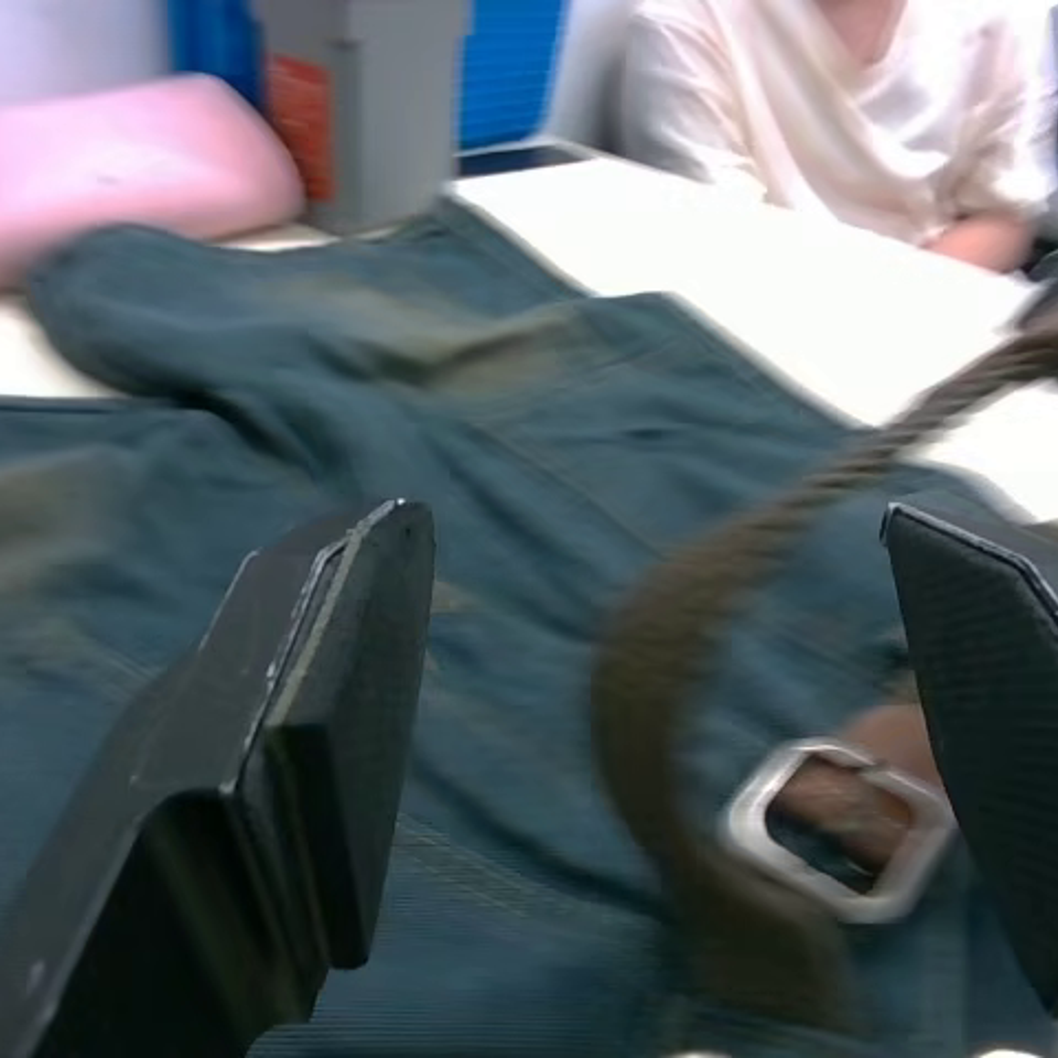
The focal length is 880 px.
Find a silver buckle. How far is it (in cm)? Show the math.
Location: (902, 882)
Endpoints: (753, 776), (928, 878)
Size in the image = √((928 − 753)² + (878 − 776)²) = 203 px
Actual size ≈ 4.5 cm
Depth = focal length × actual size / size in the image = 880 × 4.5 / 203 = 19.5 cm
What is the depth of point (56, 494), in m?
0.266
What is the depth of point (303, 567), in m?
0.071
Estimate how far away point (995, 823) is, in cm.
7.3
